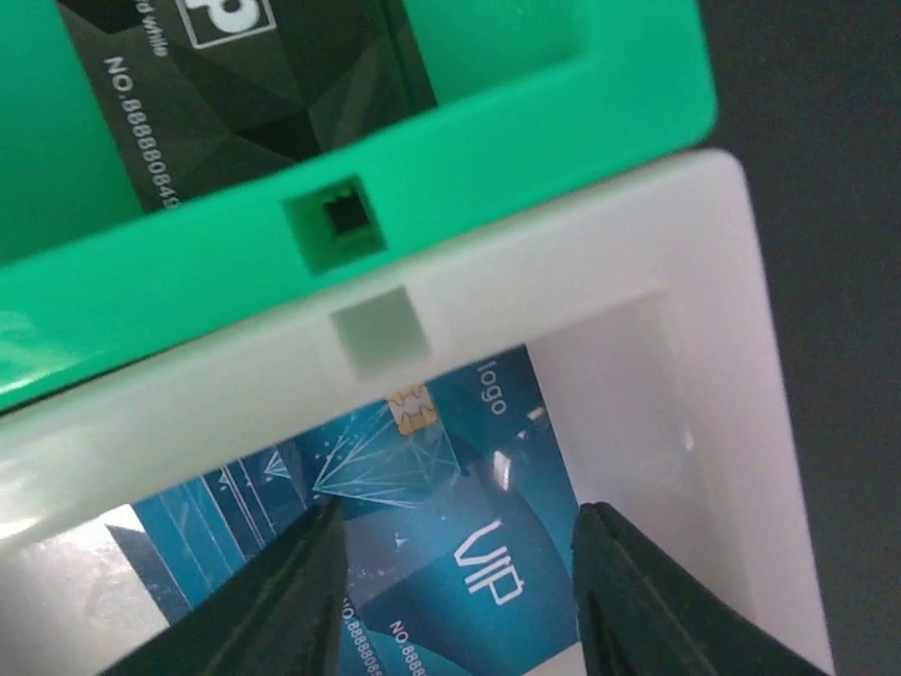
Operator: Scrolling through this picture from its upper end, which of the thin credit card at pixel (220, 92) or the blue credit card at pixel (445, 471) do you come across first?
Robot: the thin credit card
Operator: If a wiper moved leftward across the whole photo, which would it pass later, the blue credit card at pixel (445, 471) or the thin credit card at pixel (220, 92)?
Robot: the thin credit card
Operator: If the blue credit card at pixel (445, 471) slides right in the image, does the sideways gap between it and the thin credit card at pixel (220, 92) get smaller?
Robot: no
